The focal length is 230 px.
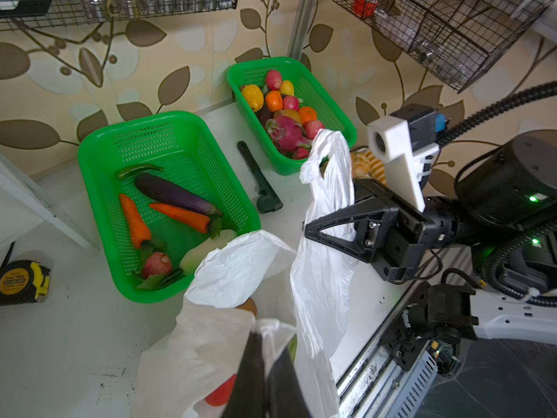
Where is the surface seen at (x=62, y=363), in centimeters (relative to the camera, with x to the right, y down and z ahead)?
(-35.9, 24.0, 36.9)

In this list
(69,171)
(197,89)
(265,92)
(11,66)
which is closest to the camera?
(11,66)

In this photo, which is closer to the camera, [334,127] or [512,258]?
[512,258]

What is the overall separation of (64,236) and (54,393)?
256 millimetres

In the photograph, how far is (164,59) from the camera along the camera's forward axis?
0.542m

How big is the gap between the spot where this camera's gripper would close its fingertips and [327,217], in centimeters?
15.9

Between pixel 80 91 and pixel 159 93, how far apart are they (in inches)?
6.68

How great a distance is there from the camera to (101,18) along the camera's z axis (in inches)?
11.72

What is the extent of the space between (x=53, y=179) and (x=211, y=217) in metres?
0.366

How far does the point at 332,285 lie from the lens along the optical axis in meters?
0.278

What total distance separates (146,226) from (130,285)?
0.138 metres

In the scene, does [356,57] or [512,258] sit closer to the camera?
[512,258]

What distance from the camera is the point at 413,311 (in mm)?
502

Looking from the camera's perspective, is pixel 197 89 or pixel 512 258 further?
pixel 197 89

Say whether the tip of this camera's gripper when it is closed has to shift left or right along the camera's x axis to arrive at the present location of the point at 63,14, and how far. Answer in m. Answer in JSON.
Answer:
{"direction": "left", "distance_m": 0.263}

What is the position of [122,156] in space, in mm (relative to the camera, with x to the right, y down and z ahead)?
(-364, -114, 525)

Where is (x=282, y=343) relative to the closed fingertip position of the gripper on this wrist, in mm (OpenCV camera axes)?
(7, -6, -12)

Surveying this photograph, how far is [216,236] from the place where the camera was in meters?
0.477

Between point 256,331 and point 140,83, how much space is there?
0.647 meters

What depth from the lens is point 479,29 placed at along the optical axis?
46.4cm

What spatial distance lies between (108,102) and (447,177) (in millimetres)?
875

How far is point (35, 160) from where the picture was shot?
493 millimetres

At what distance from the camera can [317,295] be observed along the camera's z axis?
273mm

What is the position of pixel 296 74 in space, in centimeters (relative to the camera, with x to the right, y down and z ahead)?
(5.6, -41.0, 75.9)

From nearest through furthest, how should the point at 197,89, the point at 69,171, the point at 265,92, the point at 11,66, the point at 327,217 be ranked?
the point at 327,217, the point at 11,66, the point at 69,171, the point at 197,89, the point at 265,92

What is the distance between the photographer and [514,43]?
1.427 feet

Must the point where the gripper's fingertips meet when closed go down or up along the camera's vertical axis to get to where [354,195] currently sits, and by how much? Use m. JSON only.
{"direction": "up", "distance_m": 0.064}
